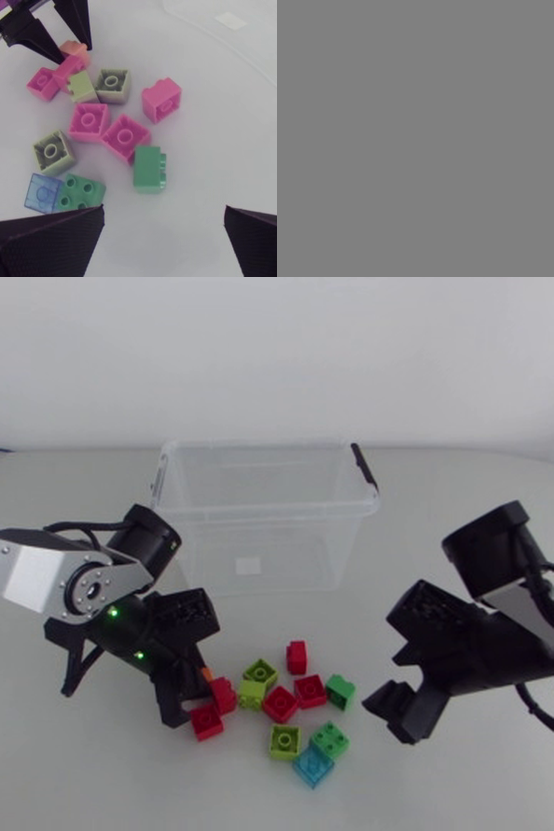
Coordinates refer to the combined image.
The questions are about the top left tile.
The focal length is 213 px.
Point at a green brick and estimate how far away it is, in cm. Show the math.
Pixel: (149, 168)
Endpoints: (133, 169), (165, 169)
Span in pixels = 165 - 133 = 32 px
True span: about 2.4 cm
Distance from the camera = focal length * true span / span in pixels = 213 * 2.4 / 32 = 16.0 cm
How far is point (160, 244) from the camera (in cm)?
16.4
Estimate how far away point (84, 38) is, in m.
0.203
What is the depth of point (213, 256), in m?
0.161
